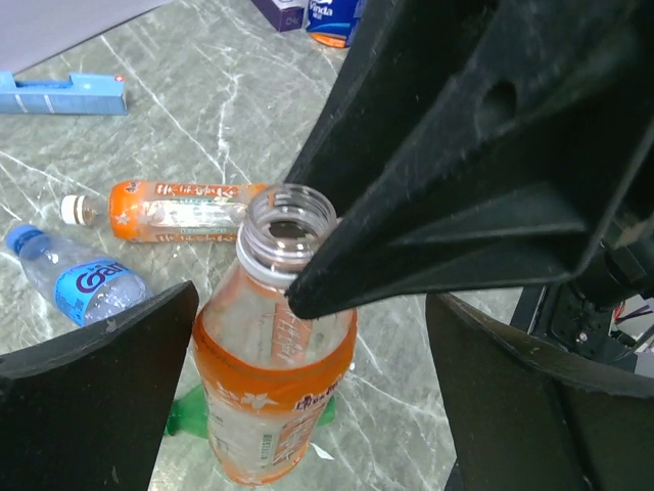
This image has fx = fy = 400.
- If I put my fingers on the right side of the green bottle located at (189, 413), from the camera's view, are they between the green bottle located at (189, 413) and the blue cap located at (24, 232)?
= no
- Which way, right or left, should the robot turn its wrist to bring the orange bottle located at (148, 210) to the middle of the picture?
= left
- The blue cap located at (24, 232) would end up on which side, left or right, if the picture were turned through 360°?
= left
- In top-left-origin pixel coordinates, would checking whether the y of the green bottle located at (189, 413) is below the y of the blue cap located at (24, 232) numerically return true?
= no
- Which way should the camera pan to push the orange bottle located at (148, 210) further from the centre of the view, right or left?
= right
